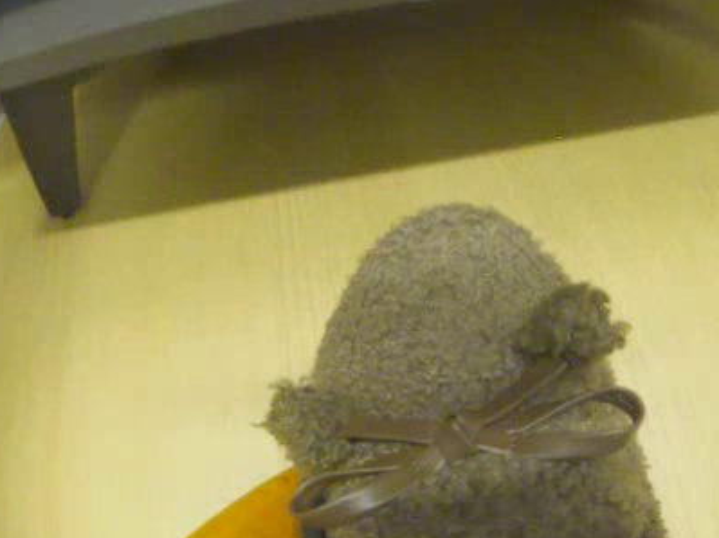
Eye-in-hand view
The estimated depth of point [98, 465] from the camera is 8 inches.
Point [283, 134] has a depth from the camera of 11 inches.
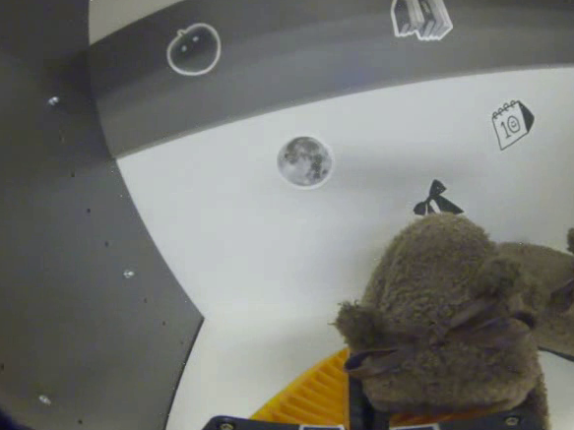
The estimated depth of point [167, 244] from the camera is 11 inches.
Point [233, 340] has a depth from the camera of 12 inches.
